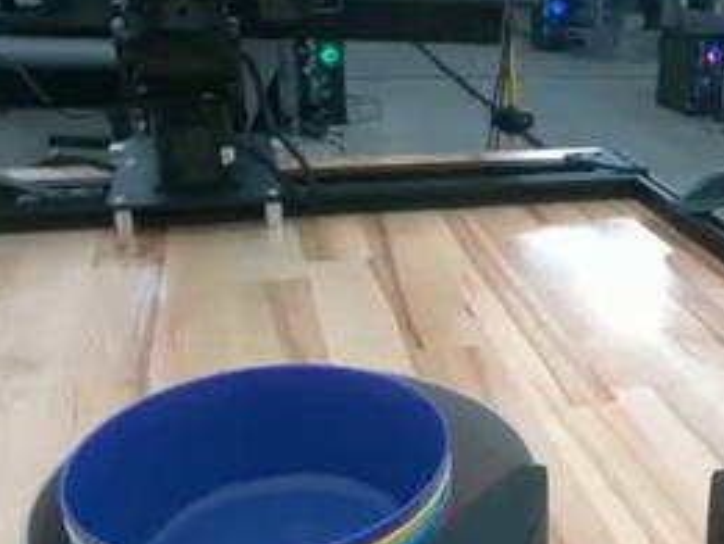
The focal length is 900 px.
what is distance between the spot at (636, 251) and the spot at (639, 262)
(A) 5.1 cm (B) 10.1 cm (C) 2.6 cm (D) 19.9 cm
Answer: (C) 2.6 cm
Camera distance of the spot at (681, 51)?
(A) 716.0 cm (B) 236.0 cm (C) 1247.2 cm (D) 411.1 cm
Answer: (D) 411.1 cm
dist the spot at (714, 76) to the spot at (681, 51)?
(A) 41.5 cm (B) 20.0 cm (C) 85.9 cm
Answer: (B) 20.0 cm
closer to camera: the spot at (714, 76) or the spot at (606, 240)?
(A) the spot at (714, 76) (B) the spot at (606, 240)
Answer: (B) the spot at (606, 240)
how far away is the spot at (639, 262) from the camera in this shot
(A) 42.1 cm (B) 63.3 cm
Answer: (B) 63.3 cm
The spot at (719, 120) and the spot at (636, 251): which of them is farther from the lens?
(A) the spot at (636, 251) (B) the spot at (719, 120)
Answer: (B) the spot at (719, 120)
